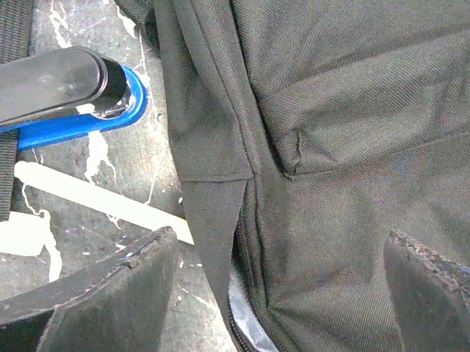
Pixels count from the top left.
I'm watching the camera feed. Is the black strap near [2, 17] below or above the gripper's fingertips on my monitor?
Above.

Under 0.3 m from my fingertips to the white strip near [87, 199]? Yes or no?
Yes.

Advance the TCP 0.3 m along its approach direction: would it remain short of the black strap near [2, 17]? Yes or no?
No.

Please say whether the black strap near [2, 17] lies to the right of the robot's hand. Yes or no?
No.

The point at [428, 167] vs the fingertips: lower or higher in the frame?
Higher.

